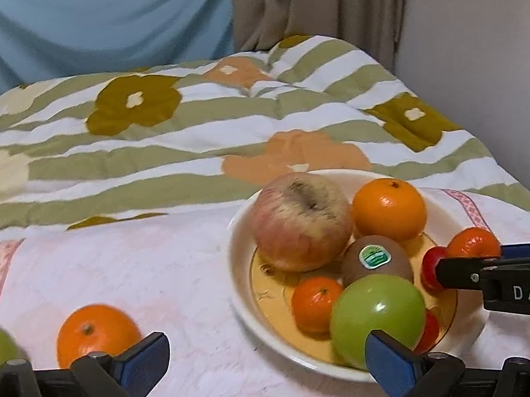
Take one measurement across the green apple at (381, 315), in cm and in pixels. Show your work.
Real size: about 5.6 cm
Edges: (330, 338), (422, 297)
Size in pixels = sqrt((422 - 330)^2 + (338 - 297)^2) = 101 px
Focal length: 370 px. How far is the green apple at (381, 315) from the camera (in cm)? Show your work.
Distance = focal length * real size / size in pixels = 370 * 5.6 / 101 = 20.5 cm
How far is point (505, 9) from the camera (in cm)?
68.3
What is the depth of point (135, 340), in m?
0.213
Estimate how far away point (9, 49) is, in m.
1.029
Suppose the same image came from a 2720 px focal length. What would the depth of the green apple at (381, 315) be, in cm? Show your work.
Distance = focal length * real size / size in pixels = 2720 * 5.6 / 101 = 150.8 cm
